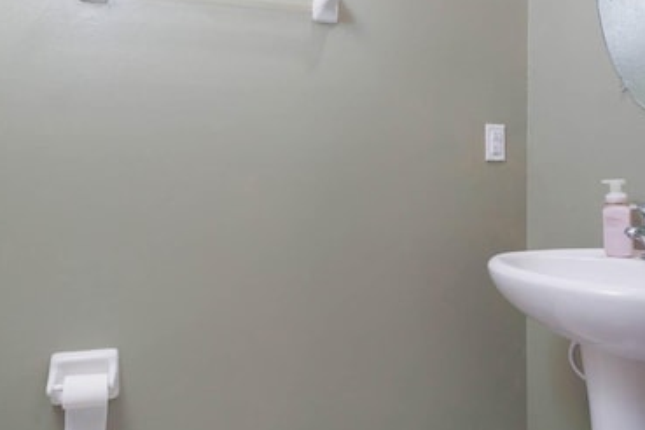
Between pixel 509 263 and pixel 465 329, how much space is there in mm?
404

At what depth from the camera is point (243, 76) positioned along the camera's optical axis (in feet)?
3.65

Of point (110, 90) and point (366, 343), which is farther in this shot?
point (366, 343)

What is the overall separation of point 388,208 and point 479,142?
0.34 m

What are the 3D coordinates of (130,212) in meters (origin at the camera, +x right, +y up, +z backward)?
(-0.47, 0.01, -1.04)

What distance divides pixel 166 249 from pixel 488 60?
105cm

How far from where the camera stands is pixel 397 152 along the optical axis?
1250mm

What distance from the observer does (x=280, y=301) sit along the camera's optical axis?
3.83 ft

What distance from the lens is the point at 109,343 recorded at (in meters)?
1.04

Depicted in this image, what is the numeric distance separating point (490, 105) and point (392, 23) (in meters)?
0.37

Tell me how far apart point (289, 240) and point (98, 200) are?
0.48 meters

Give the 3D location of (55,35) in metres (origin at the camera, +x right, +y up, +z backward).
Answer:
(-0.63, 0.42, -0.97)

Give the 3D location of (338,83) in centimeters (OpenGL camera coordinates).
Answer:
(4, 36, -119)

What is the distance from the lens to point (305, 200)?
118cm

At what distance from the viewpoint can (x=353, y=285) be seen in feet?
4.03

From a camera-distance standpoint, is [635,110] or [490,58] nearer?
[635,110]

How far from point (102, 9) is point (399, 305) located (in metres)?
1.07

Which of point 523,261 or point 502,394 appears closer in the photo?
point 523,261

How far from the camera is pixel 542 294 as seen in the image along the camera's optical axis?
0.76m

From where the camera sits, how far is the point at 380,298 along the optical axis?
1.25 metres

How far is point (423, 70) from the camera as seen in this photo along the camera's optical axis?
1.27 metres
